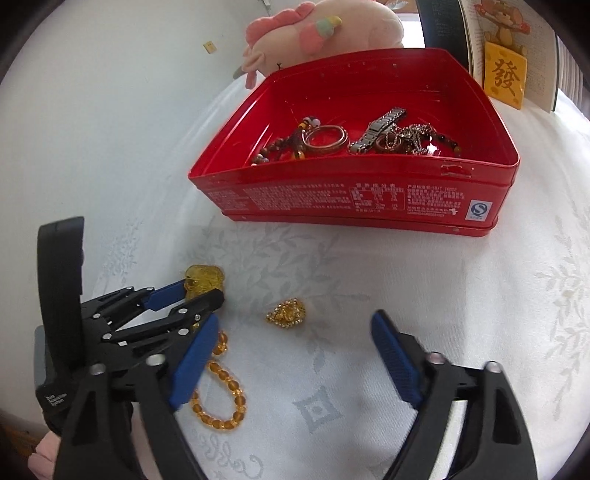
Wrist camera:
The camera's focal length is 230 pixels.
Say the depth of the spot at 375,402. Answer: 106 millimetres
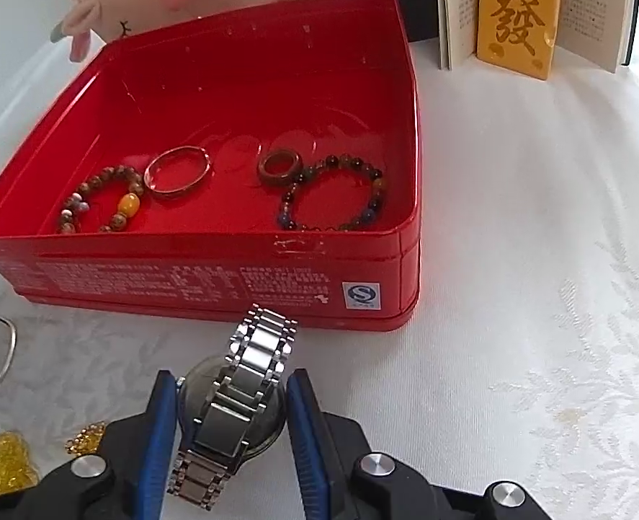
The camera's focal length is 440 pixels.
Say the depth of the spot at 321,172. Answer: 264 millimetres
